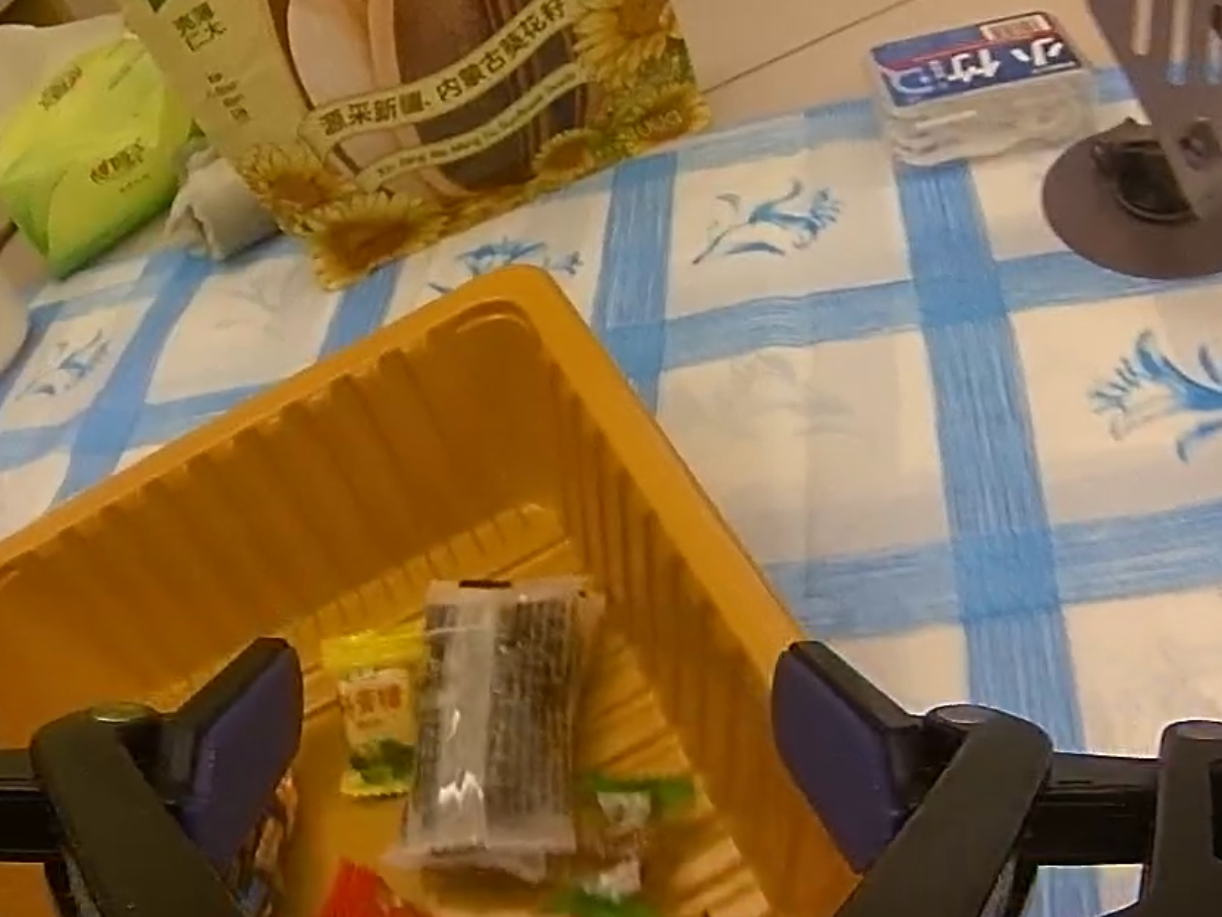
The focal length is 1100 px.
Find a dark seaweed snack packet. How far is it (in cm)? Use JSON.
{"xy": [497, 728], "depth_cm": 26.4}
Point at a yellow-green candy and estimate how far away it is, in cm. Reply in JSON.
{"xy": [378, 711], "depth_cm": 28.7}
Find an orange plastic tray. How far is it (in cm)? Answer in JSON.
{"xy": [392, 441], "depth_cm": 32.9}
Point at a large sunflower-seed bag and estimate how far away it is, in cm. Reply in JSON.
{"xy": [381, 0], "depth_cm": 40.2}
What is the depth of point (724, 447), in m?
0.336
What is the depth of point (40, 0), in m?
1.248
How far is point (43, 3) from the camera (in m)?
1.251
